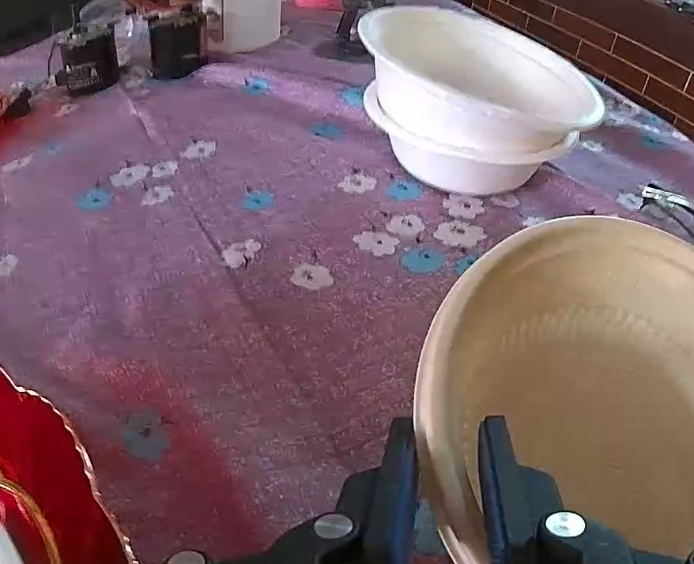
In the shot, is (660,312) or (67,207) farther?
(67,207)

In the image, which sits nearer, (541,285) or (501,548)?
(501,548)

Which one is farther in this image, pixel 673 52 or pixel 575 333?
pixel 673 52

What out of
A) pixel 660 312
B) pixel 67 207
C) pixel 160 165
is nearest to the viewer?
pixel 660 312

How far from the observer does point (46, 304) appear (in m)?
0.216

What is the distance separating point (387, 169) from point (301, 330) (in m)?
0.140

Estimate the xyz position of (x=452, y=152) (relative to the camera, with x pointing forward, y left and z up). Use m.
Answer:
(0.244, -0.053, 0.069)

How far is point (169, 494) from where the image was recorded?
0.503 feet

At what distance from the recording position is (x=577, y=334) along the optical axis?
0.160m

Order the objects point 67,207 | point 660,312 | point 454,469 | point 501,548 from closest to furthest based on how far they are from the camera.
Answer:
point 501,548, point 454,469, point 660,312, point 67,207

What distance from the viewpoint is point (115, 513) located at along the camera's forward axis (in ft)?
0.480

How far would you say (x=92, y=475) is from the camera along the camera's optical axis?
114 mm

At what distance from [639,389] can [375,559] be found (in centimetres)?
13.1

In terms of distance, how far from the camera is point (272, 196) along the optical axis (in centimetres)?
28.0

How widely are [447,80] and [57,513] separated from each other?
1.058 feet

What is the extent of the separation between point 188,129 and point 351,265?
0.188 meters

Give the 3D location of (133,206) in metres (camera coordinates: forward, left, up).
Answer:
(0.272, 0.131, 0.045)

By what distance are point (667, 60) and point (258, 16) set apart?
2.793 feet

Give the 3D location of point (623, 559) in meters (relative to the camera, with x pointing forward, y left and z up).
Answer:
(0.058, -0.042, -0.045)

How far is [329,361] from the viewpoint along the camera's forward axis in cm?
19.8

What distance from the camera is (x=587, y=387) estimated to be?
15.4 centimetres

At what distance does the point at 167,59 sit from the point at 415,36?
9.73 inches

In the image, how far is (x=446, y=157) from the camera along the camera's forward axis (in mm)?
259
